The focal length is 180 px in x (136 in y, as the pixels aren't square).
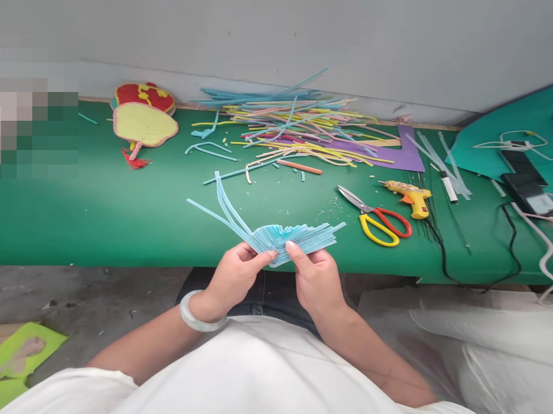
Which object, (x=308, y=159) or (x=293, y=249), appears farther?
(x=308, y=159)

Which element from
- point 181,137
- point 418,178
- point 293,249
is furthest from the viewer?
point 418,178

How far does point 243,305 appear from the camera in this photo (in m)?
0.400

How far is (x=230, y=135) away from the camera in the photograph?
0.495 meters

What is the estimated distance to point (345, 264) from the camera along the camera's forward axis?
376 mm

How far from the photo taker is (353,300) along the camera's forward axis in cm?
97.5

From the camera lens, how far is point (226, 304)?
22.0 cm

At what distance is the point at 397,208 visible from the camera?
0.460 m

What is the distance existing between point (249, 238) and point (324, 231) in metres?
0.108

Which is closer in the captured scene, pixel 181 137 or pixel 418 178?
pixel 181 137

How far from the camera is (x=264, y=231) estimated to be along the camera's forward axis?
0.850ft

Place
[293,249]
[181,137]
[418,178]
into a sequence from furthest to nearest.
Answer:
[418,178] → [181,137] → [293,249]

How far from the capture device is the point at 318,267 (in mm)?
236

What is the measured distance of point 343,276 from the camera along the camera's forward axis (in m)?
1.078

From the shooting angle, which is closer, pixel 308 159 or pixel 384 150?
pixel 308 159

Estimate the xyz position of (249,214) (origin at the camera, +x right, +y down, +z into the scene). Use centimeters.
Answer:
(-6.0, 2.3, 38.7)

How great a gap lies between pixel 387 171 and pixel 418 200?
128 millimetres

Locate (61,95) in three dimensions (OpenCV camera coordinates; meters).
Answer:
(-0.587, -0.402, 0.447)

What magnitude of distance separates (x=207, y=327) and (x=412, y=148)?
29.28 inches

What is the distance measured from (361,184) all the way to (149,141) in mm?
558

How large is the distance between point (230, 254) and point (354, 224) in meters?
0.295

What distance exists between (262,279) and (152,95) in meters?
0.710

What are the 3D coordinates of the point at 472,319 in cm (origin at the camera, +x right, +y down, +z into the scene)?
(52.7, 40.9, 53.6)
